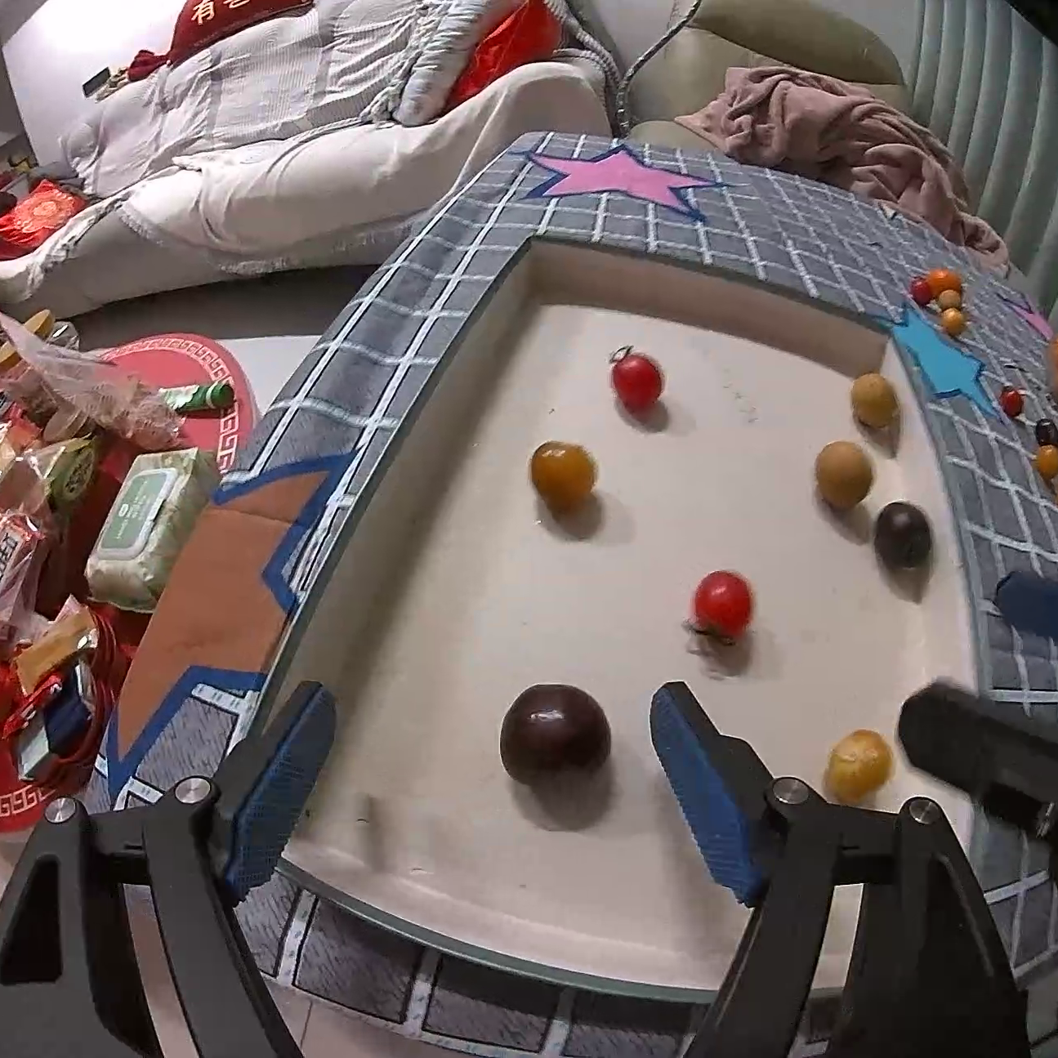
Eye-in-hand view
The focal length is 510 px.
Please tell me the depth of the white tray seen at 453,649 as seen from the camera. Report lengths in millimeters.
153 mm
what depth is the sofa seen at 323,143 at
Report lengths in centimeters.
82.4 cm
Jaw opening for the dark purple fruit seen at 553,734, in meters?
0.028 m
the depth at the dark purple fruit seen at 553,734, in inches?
4.6 in
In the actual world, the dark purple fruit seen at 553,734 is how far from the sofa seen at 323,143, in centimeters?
128.3 cm
